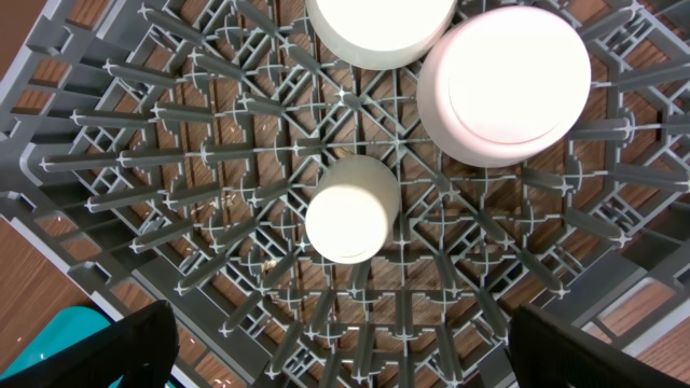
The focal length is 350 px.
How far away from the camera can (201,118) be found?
0.33 metres

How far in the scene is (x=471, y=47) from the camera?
225 millimetres

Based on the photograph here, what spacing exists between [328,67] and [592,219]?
0.26 metres

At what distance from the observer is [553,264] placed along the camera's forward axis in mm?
320

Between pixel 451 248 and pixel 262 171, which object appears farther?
pixel 262 171

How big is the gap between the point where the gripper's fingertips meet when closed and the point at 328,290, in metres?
0.26

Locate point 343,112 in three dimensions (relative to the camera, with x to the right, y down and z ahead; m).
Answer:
(0.001, -0.076, 0.333)

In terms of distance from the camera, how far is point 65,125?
35.4cm

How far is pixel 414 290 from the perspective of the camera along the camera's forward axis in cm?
34.9

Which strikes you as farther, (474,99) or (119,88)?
(119,88)

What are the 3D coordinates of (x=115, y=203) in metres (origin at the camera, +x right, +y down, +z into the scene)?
(-0.207, 0.010, 0.317)

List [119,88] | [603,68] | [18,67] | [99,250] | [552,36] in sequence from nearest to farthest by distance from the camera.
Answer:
[552,36], [18,67], [603,68], [99,250], [119,88]

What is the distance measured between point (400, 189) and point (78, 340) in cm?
43.7

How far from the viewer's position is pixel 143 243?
0.988 feet

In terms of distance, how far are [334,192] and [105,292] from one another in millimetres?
230

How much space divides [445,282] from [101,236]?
33.3 cm

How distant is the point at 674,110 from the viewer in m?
0.28

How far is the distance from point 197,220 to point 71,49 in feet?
0.62

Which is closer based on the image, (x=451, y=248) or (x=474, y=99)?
(x=474, y=99)

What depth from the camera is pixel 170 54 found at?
0.35 meters

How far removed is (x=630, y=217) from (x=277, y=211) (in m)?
0.32

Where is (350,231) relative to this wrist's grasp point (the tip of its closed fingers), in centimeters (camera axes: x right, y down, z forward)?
(0.6, -0.9, 14.3)

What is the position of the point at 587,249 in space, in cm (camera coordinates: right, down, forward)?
(22.6, 5.3, 32.0)

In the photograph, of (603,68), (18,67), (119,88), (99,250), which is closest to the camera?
(18,67)

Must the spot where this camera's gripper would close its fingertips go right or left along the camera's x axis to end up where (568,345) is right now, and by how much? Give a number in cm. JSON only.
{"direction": "right", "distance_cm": 4.7}

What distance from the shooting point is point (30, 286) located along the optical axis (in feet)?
1.42

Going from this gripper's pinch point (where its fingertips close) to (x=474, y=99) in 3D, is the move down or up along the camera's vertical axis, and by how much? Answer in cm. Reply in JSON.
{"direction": "up", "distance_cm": 9.6}
